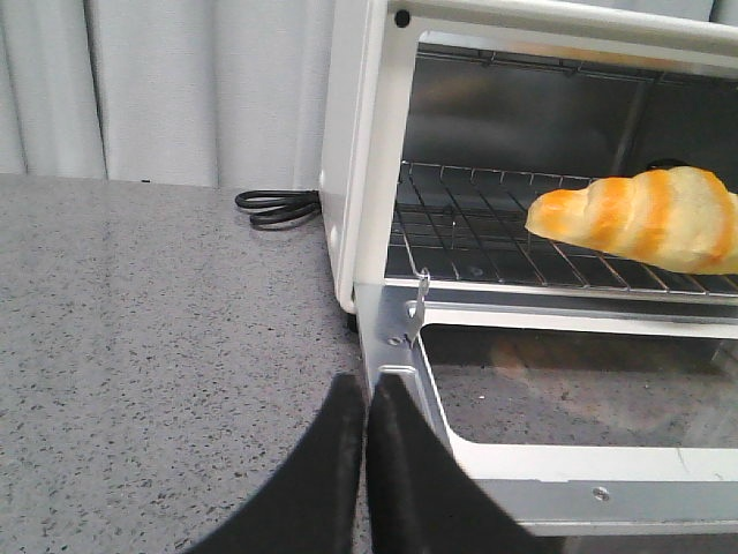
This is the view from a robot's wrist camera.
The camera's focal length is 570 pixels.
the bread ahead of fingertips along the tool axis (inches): 7.7
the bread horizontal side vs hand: right
